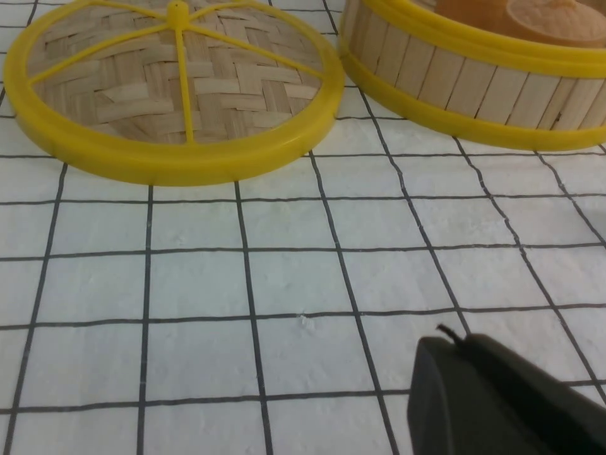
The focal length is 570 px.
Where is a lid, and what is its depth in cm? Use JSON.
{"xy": [172, 95], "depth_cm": 32.8}
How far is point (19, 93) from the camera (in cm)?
33.3
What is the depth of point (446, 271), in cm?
28.4
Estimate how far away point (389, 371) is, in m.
0.242
